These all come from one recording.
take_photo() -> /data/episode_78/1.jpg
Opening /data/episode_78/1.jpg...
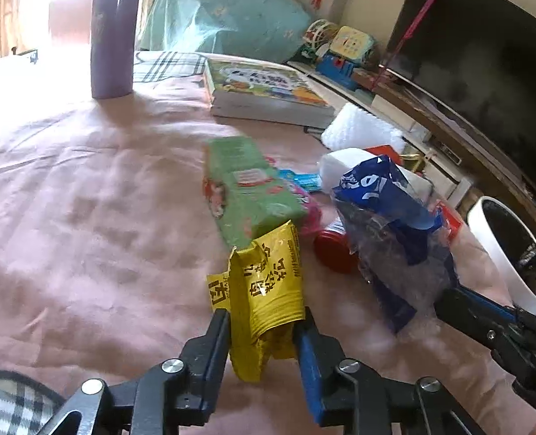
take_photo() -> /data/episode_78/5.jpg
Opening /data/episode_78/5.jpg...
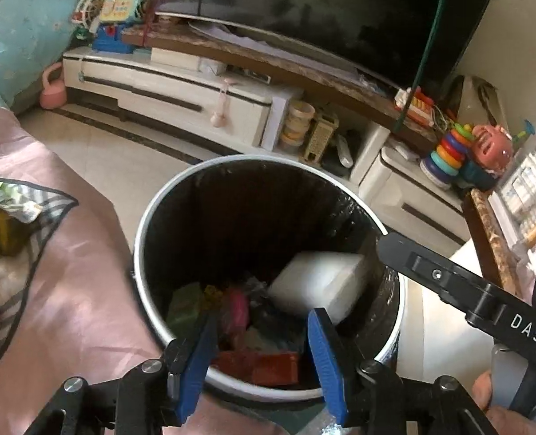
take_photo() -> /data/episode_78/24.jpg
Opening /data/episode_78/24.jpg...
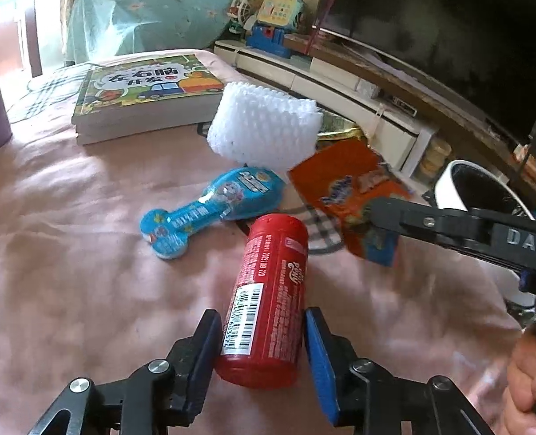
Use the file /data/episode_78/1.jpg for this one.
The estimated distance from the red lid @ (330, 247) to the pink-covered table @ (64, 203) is 19.5 cm.
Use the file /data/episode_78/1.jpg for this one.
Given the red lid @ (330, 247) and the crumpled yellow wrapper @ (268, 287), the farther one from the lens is the red lid.
